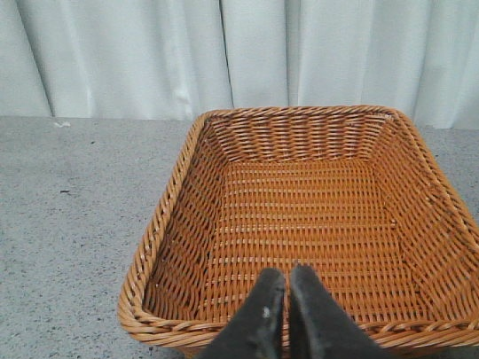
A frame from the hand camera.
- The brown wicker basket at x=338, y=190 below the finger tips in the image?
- No.
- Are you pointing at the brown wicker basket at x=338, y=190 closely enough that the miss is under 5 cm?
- No
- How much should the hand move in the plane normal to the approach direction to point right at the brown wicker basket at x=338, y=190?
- It's 63 mm right and 87 mm down.
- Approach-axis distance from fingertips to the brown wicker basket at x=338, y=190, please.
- 342 mm ahead.
